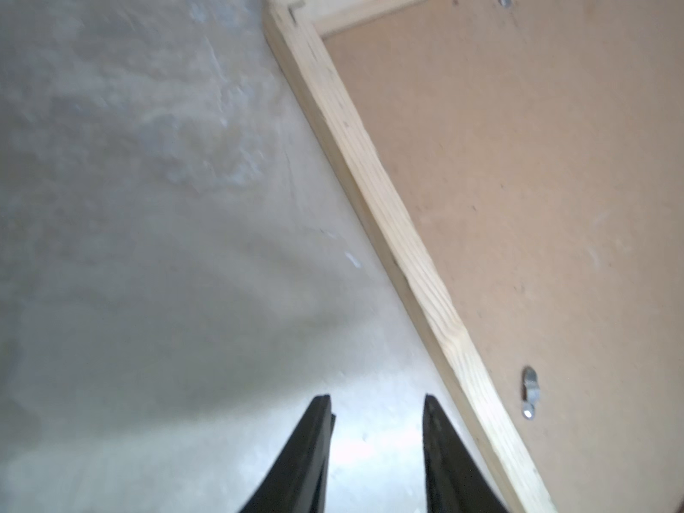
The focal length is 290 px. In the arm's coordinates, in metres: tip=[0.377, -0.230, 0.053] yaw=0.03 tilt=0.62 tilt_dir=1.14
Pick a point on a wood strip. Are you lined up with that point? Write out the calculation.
Wood strip: at (292, 36)
Spot straight below the gripper: (350, 377)
Gap right in the image ≈ -0.027 m
Gap up in the image ≈ 0.134 m
Image right, in the arm's axes = (cos(yaw), sin(yaw)) = (cos(0.03), sin(0.03)) = (1.000, 0.030)
Image up, in the arm's axes = (-sin(yaw), cos(yaw)) = (-0.030, 1.000)
Move = gap right × image right + gap up × image up = -0.027 × (1.000, 0.030) + 0.134 × (-0.030, 1.000) = (-0.031, 0.133) m
Goal = tip + move = (0.377, -0.230) + (-0.031, 0.133) = (0.346, -0.097) m
Distance to move = √((-0.031)² + 0.133²) = 0.137 m
Lined up (within 0.02 m)? 0.137 ≥ 0.02, so no
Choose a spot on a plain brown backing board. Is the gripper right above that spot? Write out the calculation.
Plain brown backing board: at (585, 136)
Spot straight below the gripper: (350, 377)
Gap right in the image ≈ 0.141 m
Gap up in the image ≈ 0.119 m
Image right, in the arm's axes = (cos(yaw), sin(yaw)) = (cos(0.03), sin(0.03)) = (1.000, 0.030)
Image up, in the arm's axes = (-sin(yaw), cos(yaw)) = (-0.030, 1.000)
Move = gap right × image right + gap up × image up = 0.141 × (1.000, 0.030) + 0.119 × (-0.030, 1.000) = (0.137, 0.123) m
Goal = tip + move = (0.377, -0.230) + (0.137, 0.123) = (0.514, -0.107) m
Distance to move = √(0.137² + 0.123²) = 0.184 m
Lined up (within 0.02 m)? 0.184 ≥ 0.02, so no
